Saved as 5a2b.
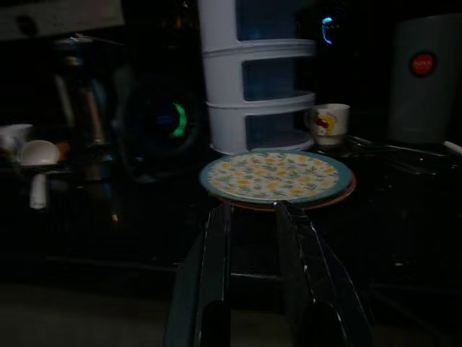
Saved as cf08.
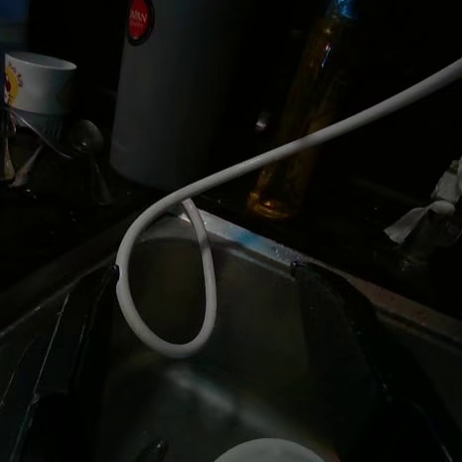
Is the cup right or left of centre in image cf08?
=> left
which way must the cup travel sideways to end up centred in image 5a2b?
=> left
